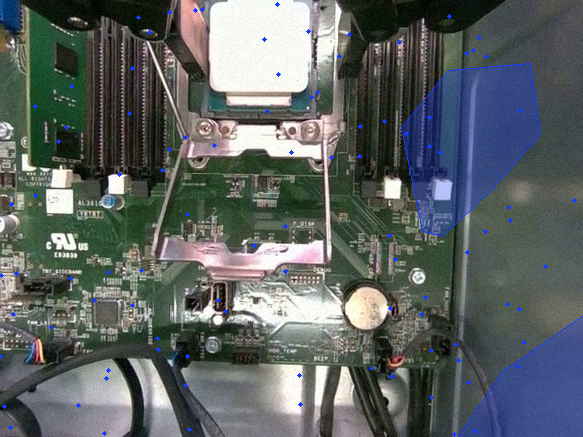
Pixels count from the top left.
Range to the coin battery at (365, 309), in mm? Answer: 163 mm
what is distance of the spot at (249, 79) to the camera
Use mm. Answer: 152 mm
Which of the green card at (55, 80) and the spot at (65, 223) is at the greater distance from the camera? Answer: The spot at (65, 223)
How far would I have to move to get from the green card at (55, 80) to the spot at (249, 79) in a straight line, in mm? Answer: 78 mm
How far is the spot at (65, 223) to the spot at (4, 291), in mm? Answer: 46 mm
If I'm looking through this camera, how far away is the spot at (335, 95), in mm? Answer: 161 mm
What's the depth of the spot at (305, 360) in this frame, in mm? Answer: 171 mm
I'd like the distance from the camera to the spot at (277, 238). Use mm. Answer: 167 mm
